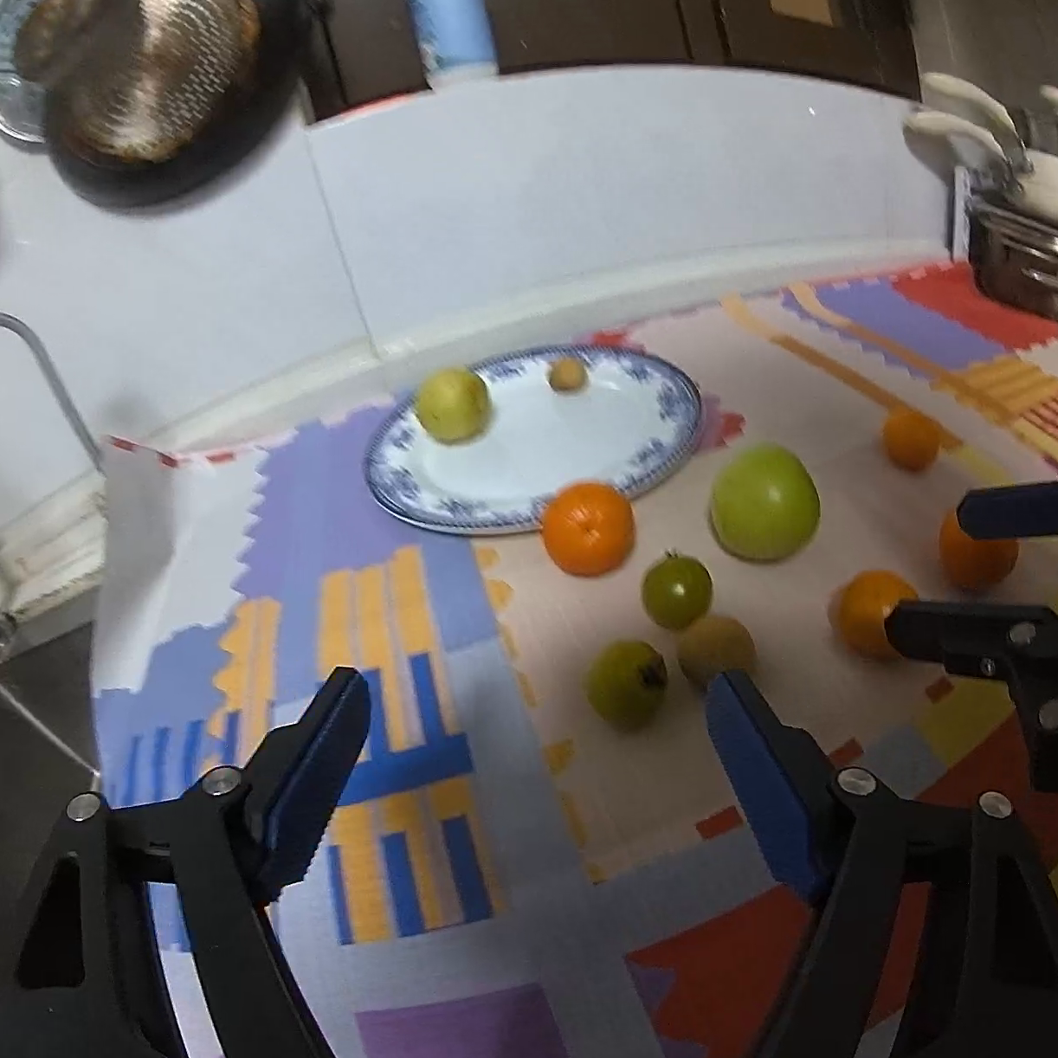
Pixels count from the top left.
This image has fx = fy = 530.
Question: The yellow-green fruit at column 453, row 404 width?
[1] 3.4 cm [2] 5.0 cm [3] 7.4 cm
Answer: 2

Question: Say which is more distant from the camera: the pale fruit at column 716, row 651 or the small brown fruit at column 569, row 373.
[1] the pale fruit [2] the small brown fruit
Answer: 2

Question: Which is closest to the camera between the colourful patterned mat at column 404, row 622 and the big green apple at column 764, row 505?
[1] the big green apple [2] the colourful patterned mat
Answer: 1

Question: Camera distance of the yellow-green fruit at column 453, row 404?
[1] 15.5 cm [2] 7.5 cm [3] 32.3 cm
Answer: 3

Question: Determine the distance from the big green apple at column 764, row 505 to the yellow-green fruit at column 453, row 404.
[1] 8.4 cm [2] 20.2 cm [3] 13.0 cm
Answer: 2

